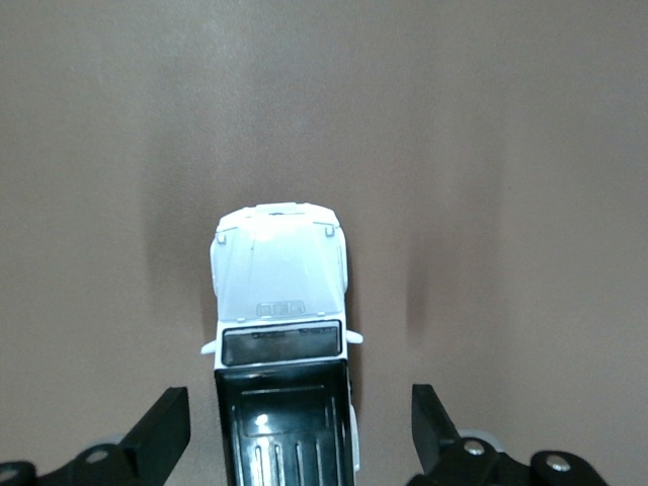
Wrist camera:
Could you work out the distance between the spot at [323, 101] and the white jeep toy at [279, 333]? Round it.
4 inches.

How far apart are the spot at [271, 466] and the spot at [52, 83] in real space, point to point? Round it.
7 inches.

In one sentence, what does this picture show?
A white toy vehicle with a black roof or back section sits on a plain brownish-grey surface, seen from above between two black gripper fingers.

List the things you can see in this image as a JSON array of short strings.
["white and black toy vehicle", "left black gripper finger", "right black gripper finger", "brownish-grey surface"]

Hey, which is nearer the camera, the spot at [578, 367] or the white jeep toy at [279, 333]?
The white jeep toy at [279, 333].

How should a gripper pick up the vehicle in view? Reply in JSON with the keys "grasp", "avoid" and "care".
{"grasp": "close the fingers on the left and right sides of the body", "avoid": "pressing on the side mirrors that stick out", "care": "use a gentle, even squeeze so it does not slip or get scratched"}

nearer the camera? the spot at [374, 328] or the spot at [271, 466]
The spot at [271, 466].

